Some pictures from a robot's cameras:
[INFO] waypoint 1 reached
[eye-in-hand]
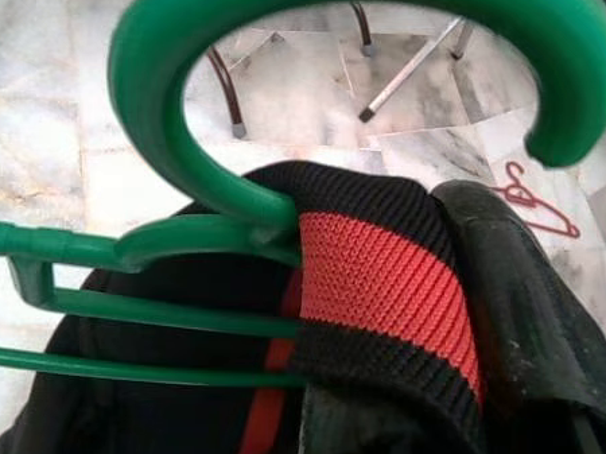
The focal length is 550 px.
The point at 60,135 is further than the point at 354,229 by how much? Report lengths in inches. 34.4
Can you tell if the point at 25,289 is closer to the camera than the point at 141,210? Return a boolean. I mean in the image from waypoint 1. true
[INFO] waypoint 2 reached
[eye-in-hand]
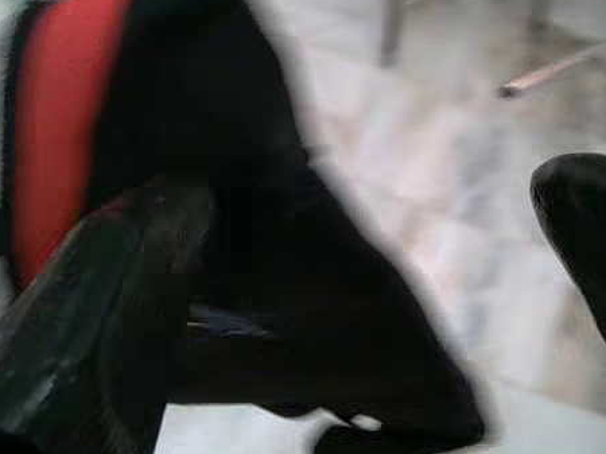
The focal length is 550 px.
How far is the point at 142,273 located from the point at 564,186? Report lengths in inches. 2.7
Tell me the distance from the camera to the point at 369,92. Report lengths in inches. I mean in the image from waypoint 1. 49.6
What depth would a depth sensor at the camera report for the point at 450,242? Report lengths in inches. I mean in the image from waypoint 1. 2.8
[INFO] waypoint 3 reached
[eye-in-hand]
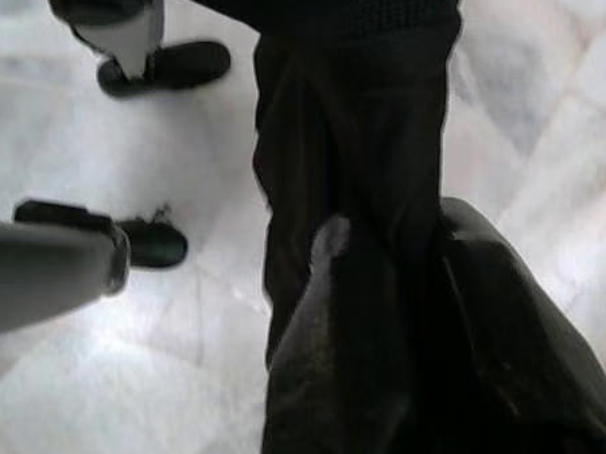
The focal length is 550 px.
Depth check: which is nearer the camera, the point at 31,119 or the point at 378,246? point at 378,246
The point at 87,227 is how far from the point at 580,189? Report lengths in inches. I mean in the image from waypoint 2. 2.9
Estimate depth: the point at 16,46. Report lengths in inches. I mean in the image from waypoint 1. 38.3
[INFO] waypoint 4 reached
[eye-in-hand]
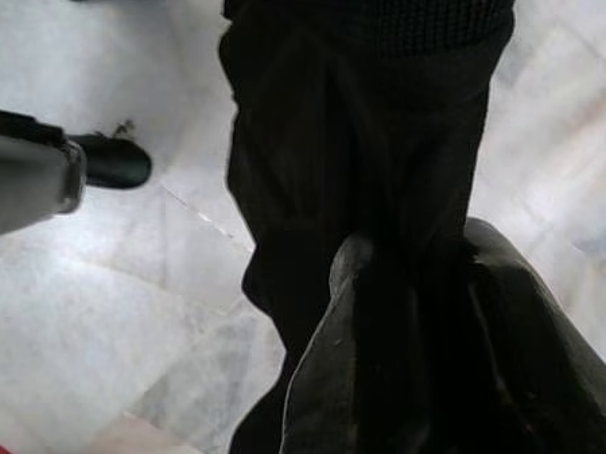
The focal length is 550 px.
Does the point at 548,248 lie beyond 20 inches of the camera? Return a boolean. true
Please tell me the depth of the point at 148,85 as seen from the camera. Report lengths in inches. 29.8
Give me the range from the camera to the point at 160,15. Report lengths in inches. 29.1
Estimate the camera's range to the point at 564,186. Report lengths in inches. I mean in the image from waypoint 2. 3.5
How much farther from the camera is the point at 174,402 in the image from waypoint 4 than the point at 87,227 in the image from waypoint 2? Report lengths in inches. 31.1
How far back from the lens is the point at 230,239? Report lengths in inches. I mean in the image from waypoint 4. 32.3
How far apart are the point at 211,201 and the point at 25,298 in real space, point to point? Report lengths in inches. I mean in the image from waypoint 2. 1.6
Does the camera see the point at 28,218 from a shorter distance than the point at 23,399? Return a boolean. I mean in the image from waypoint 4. true
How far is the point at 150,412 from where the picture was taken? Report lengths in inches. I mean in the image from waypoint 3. 33.1
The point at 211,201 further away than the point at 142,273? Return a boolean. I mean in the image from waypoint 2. true
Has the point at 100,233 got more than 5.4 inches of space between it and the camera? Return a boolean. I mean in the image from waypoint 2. false
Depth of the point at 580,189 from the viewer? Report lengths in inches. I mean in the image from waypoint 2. 3.3
